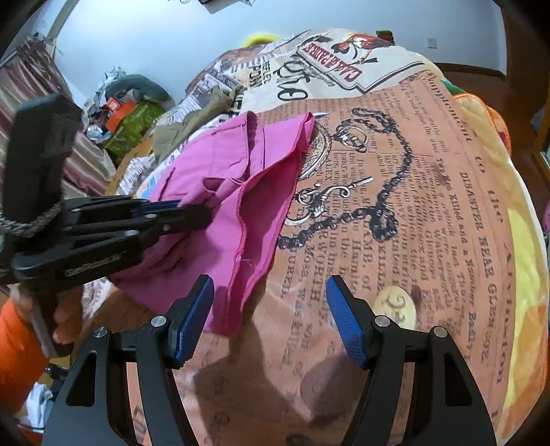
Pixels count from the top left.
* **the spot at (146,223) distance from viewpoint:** 113 millimetres.
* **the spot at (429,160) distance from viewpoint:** 170 millimetres.
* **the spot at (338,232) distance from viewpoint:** 155 millimetres.
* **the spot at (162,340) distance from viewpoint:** 63 millimetres.
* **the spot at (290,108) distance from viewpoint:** 310 millimetres.
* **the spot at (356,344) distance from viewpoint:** 70 millimetres.
